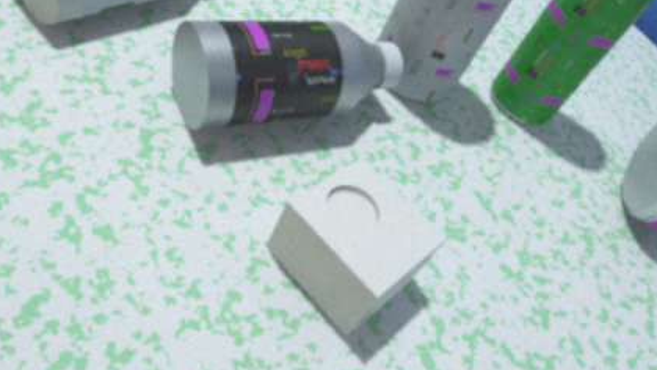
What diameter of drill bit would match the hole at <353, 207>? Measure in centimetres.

3

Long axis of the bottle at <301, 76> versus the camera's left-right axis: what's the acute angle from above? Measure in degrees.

26

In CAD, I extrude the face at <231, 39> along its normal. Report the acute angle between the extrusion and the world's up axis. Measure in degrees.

9

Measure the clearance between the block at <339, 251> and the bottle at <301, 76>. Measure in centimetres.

5

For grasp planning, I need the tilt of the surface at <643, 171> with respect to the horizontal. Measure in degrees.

90

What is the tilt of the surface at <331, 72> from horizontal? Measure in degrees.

51

